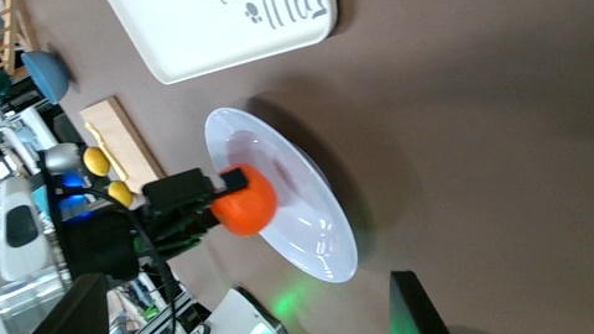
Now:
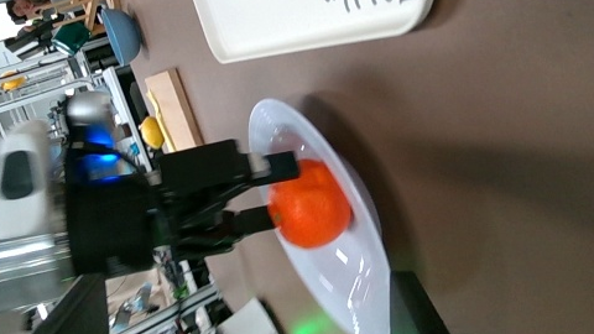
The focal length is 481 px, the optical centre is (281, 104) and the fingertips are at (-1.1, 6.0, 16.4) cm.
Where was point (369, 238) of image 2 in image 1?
[325, 198]
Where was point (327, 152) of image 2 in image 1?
[279, 140]
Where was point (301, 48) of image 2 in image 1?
[239, 62]
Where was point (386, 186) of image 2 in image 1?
[330, 156]
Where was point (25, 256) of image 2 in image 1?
[38, 288]
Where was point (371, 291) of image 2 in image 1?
[336, 242]
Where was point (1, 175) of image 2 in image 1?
[5, 229]
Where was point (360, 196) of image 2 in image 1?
[313, 167]
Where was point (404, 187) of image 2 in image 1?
[344, 154]
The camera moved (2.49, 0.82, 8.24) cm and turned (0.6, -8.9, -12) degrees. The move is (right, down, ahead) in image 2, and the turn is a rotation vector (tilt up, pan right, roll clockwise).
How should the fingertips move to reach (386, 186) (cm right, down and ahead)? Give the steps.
Match in image 1: (330, 156)
Lens distortion: small
Without the rotation = (330, 156) rotated by (-0.6, 8.9, 12) degrees = (394, 180)
Disparity in x = 394 - 386 = 8 px, too small to triangulate
Estimated depth ≈ 34.4 cm
Right of the camera = (x - centre x) * depth / focal length = (386 - 281) * 34.4 / 481 = 7.5 cm
Down from the camera = (y - centre y) * depth / focal length = (186 - 104) * 34.4 / 481 = 5.9 cm
From the fingertips = (right, down, depth) - fingertips = (7.5, 5.9, 34.4) - (-1.1, 6.0, 16.4) = (8.6, -0.1, 18.0) cm
Would the fingertips close on that exact spot? no
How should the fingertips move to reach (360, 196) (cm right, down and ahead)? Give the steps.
Match in image 1: (313, 167)
Lens distortion: small
Without the rotation = (313, 167) rotated by (-0.6, 8.9, 12) degrees = (374, 187)
Disparity in x = 374 - 360 = 14 px
Pixels from centre = 374 - 281 = 93 px
Depth = (focal length * move right - pixels from centre * move ahead) / disparity = (481 * 2.49 - 93 * 8.24) / 14 = (1197.69 - 766.32) / 14 = 431.37 / 14 = 30.8 cm
Right of the camera = (x - centre x) * depth / focal length = (360 - 281) * 30.8 / 481 = 5.1 cm
Down from the camera = (y - centre y) * depth / focal length = (196 - 104) * 30.8 / 481 = 5.9 cm
From the fingertips = (right, down, depth) - fingertips = (5.1, 5.9, 30.8) - (-1.1, 6.0, 16.4) = (6.2, -0.1, 14.4) cm
Would the fingertips close on that exact spot? no
